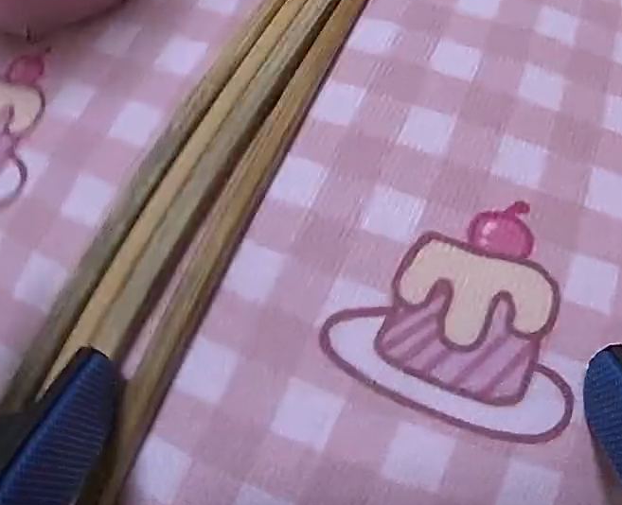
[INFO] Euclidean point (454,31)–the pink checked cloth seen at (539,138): 1.6 inches.
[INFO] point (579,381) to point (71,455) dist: 4.0 inches.
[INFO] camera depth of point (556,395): 4.5 inches.
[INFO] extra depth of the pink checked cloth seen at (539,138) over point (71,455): 1.5 inches.
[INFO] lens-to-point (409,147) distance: 5.4 inches.
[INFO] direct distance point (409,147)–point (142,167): 2.6 inches.
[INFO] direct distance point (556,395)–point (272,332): 2.4 inches.
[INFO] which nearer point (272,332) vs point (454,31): Point (272,332).
